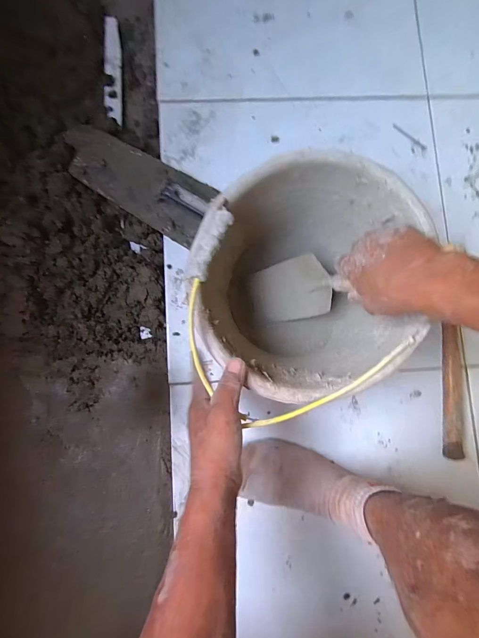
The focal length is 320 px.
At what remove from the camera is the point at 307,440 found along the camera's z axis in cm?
51.8

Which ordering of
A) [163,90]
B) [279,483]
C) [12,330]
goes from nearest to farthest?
[279,483] < [12,330] < [163,90]

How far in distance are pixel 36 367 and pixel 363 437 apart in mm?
539

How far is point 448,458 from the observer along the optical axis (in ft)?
1.69

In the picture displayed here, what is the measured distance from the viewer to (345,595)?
49.1 centimetres

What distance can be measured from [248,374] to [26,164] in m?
0.49

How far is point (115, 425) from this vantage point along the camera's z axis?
0.52 meters

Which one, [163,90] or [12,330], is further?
[163,90]

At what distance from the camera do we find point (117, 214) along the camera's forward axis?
568mm

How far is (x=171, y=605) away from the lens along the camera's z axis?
0.787 feet

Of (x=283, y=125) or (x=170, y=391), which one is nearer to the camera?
(x=170, y=391)

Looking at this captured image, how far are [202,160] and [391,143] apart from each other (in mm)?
350

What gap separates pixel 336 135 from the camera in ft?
1.91

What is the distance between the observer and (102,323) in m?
0.53

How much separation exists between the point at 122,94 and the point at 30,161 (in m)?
0.23

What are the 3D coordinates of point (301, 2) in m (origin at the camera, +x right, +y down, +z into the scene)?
(0.121, -0.616, 0.626)

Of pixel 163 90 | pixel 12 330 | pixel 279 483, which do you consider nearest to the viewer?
pixel 279 483

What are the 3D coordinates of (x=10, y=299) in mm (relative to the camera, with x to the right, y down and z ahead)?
(-360, -31, 506)

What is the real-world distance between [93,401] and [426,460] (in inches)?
21.54

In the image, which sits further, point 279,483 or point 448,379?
point 448,379

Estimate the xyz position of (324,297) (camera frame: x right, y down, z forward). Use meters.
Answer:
(0.121, -0.031, 0.461)

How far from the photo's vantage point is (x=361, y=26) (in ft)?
2.05

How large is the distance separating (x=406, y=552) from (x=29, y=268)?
0.60 meters
